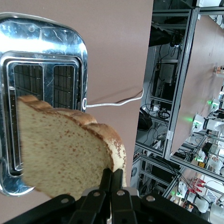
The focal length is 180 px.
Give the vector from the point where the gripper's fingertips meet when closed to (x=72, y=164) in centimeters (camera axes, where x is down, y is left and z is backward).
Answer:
(-0.8, 4.0, -1.7)

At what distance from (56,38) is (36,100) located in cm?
8.6

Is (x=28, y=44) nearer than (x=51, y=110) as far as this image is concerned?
No

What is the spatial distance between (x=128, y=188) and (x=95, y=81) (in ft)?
1.572

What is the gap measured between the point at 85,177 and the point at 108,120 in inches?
20.41

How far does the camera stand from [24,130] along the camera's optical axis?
0.214 m

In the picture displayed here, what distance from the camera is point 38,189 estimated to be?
217 millimetres

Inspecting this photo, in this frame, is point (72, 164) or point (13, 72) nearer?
point (72, 164)

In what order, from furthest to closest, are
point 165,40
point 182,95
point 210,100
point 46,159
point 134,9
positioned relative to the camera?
point 210,100
point 165,40
point 182,95
point 134,9
point 46,159

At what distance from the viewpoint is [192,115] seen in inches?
70.22

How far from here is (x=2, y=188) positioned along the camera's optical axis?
24.0 centimetres

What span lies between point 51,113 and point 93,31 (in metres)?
0.406

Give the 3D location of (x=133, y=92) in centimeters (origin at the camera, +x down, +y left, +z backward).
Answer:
(-8.5, -9.4, -77.7)

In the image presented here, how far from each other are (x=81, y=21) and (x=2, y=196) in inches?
18.78

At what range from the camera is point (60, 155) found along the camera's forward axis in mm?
189

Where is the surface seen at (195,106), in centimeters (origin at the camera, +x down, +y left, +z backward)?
(-5.0, -85.7, -179.9)

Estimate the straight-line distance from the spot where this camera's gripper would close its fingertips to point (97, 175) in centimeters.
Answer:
1.4

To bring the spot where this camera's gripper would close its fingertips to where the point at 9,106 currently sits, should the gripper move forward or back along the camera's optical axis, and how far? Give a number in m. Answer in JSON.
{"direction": "forward", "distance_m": 0.056}

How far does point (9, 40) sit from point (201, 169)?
161.5 centimetres

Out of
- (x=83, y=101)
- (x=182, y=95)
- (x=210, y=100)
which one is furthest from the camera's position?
(x=210, y=100)

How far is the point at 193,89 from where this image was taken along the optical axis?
5.131ft

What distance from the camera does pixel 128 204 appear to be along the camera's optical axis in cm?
10.2

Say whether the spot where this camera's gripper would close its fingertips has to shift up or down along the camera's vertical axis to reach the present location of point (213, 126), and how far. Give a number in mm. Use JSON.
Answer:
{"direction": "down", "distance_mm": 96}

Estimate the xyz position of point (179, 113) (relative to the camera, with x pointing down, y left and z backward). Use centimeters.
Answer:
(1.3, -54.1, -141.2)

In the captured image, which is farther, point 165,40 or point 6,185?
point 165,40

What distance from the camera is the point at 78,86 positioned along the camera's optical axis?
296mm

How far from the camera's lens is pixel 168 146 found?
151.8 cm
